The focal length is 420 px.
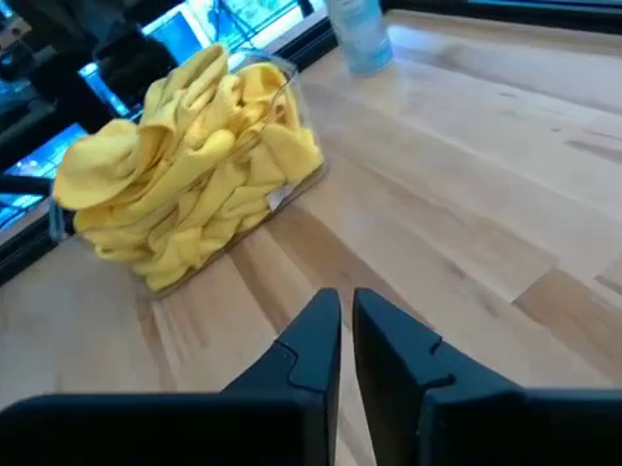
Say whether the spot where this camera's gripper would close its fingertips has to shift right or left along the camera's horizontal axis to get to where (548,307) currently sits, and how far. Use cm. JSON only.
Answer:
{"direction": "right", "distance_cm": 13.2}

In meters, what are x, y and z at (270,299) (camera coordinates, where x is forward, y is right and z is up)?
(0.349, -0.034, -0.055)

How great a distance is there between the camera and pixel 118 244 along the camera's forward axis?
37.8cm

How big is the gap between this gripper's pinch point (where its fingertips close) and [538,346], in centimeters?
18.3

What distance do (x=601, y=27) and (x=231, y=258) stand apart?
0.415 m

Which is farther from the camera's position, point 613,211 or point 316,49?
point 316,49

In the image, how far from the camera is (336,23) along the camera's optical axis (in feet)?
1.620

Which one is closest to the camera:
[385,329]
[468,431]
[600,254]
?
[468,431]

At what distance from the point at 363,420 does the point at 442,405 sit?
0.717 feet

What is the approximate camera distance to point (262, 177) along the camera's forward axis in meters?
0.388

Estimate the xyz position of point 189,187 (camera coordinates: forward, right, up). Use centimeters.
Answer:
(35.7, -10.3, 3.9)

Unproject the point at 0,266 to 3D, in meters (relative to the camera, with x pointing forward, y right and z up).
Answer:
(0.569, -0.426, -0.046)

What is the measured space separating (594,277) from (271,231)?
26.2 centimetres

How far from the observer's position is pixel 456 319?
27.1 centimetres

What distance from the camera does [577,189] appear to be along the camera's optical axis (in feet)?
0.974

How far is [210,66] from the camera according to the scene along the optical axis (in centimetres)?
38.3

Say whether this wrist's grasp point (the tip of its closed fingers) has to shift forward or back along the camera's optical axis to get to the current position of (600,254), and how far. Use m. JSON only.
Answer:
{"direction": "forward", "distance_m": 0.150}

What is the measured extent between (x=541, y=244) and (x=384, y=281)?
10.9 centimetres

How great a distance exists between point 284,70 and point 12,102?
0.827m

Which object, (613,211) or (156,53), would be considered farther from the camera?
(156,53)

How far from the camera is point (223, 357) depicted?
1.077 feet

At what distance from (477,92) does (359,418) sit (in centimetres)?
33.1

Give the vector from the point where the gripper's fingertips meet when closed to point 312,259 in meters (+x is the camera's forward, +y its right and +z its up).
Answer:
(0.250, -0.009, -0.004)

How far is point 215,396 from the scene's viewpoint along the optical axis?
3.6 centimetres

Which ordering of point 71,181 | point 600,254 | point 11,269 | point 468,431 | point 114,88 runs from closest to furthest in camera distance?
point 468,431 < point 600,254 < point 71,181 < point 114,88 < point 11,269

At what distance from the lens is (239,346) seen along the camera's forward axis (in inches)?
12.95

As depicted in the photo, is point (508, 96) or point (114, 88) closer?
point (508, 96)
